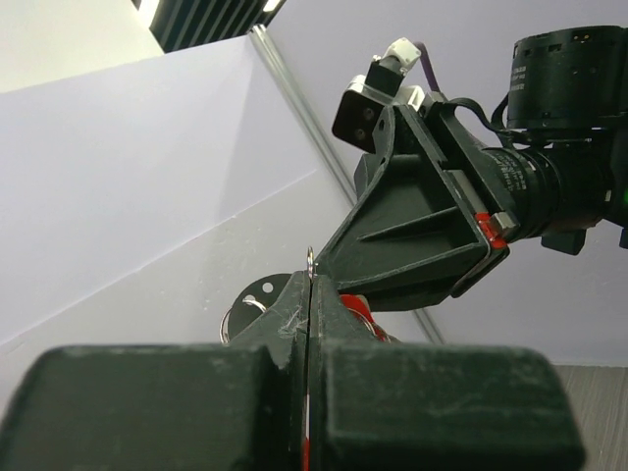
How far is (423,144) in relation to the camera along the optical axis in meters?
0.197

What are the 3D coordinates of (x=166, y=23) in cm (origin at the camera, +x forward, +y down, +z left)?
(273.3, -154.0, 106.4)

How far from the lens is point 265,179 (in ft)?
2.753

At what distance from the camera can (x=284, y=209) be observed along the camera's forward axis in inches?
33.39

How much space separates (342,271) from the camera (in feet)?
0.539

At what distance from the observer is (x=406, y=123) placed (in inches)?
8.08

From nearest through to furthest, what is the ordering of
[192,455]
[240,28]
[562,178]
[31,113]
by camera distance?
[192,455]
[562,178]
[31,113]
[240,28]

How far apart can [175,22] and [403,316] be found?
9.161 ft

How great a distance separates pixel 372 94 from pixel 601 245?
60.5cm

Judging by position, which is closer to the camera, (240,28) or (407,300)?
(407,300)

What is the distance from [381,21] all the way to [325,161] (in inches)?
13.07

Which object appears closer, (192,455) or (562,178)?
(192,455)

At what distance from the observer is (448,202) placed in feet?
0.600

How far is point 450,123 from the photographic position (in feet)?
0.671

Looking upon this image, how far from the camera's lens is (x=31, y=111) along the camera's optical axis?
0.615 metres

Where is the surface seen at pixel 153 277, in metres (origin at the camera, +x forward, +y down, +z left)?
(0.664, 0.069, 0.279)

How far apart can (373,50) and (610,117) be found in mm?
629

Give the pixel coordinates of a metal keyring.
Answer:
(310, 259)
